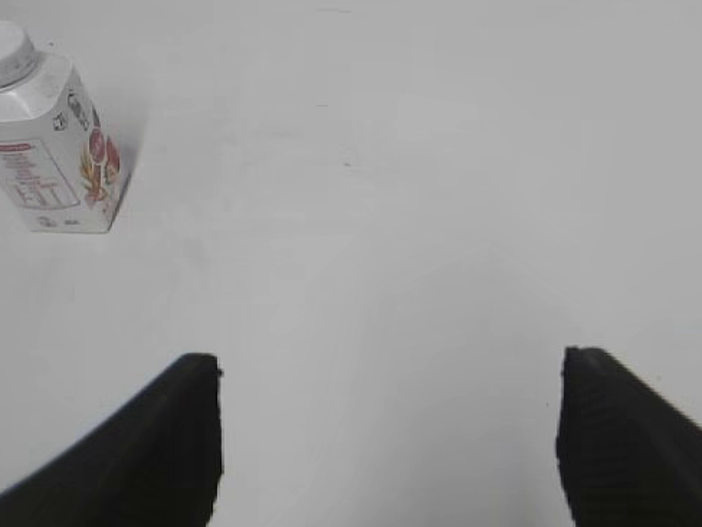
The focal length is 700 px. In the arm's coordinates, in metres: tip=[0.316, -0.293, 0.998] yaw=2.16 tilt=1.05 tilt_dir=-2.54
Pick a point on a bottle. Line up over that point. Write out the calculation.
Bottle: pixel (48, 151)
Going straight down, the gripper lands: below the picture
Offset right in the picture ≈ -0.187 m
Offset up in the picture ≈ 0.227 m
Picture right, in the arm's axes = (cos(yaw), sin(yaw)) = (cos(2.16), sin(2.16)) = (-0.556, 0.831)
Picture up, in the arm's axes = (-sin(yaw), cos(yaw)) = (-0.831, -0.556)
Move = offset right · picture right + offset up · picture up = -0.187 · (-0.556, 0.831) + 0.227 · (-0.831, -0.556) = (-0.085, -0.282) m
Goal = tip + move = (0.316, -0.293) + (-0.085, -0.282) = (0.231, -0.575) m
Distance to move = √((-0.085)² + (-0.282)²) = 0.295 m
Already lined up (within 0.02 m)? 0.295 ≥ 0.02, so no
